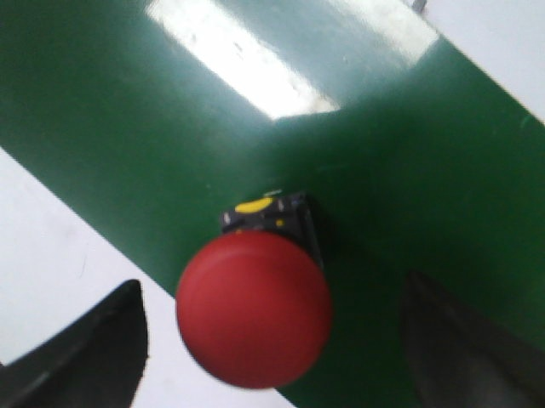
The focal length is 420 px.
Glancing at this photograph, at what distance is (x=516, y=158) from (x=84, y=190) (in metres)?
0.174

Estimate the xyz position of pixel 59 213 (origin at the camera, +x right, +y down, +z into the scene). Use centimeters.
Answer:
(-13.1, 1.2, 26.3)

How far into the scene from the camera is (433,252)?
166 millimetres

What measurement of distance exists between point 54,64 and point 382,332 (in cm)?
17.6

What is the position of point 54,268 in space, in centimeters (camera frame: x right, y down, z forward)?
(-13.7, 4.7, 26.9)

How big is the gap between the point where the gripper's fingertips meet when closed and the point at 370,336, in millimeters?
75

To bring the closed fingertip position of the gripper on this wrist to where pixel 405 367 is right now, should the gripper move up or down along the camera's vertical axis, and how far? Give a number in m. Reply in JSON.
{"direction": "down", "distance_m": 0.040}

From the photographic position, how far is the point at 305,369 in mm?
102

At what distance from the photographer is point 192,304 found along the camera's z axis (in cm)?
10.2

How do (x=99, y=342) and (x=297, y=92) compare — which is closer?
(x=99, y=342)

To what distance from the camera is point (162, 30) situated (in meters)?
0.168

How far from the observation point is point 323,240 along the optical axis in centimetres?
17.1

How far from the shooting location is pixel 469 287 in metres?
0.167

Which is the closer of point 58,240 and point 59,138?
point 59,138

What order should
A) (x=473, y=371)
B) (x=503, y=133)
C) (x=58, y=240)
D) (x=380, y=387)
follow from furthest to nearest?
1. (x=58, y=240)
2. (x=380, y=387)
3. (x=503, y=133)
4. (x=473, y=371)

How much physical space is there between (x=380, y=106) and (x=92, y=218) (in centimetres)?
12.9

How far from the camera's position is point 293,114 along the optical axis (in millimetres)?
166

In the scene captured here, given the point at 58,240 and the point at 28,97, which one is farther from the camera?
the point at 58,240

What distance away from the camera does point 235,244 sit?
10.5cm

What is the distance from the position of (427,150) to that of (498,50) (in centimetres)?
9.8

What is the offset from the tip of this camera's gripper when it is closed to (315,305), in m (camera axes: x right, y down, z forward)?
(0.008, -0.005, -0.014)

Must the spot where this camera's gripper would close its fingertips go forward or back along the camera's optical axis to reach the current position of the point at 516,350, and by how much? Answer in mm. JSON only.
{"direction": "back", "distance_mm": 41}

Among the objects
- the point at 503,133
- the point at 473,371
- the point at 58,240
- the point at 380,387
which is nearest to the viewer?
the point at 473,371

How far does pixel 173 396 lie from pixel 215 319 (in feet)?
0.663

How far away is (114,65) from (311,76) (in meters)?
0.080

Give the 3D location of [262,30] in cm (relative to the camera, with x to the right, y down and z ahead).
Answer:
(-0.3, -6.3, 16.3)

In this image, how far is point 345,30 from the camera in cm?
15.9
